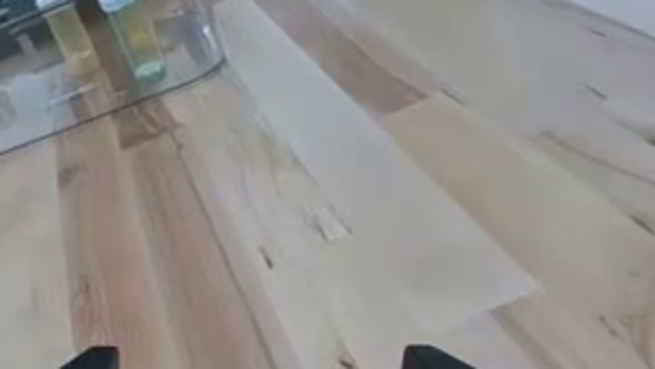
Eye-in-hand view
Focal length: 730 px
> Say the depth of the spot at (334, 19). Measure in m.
roughly 0.536m
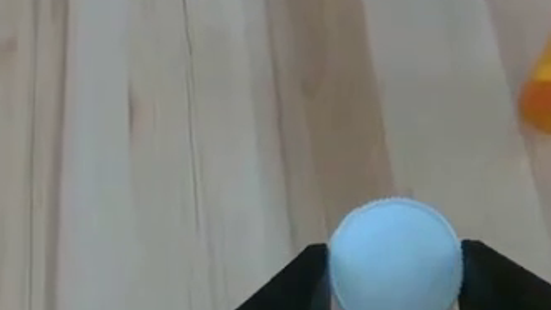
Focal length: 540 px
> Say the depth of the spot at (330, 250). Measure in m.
roughly 0.098m
